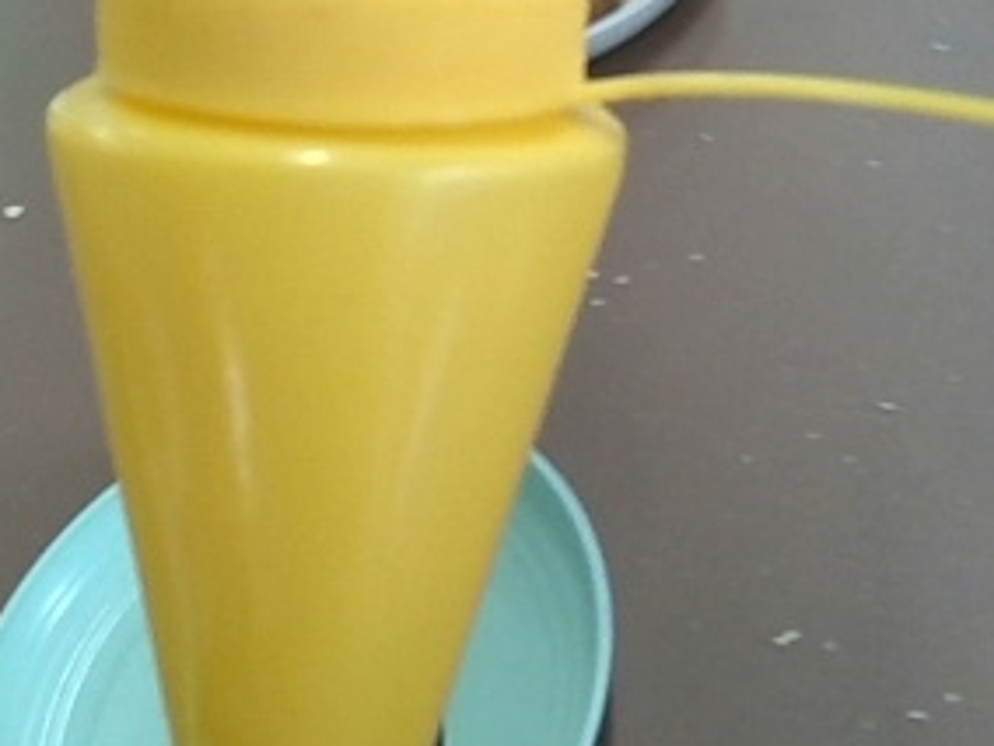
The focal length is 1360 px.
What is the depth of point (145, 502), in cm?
10.1
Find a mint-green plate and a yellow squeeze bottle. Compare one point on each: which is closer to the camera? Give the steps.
Mint-green plate: at (64, 730), depth ≈ 40.8 cm
Yellow squeeze bottle: at (334, 166), depth ≈ 8.8 cm
Depths: 8.8 < 40.8
Answer: yellow squeeze bottle
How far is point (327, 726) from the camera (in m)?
0.106
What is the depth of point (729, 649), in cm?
36.7
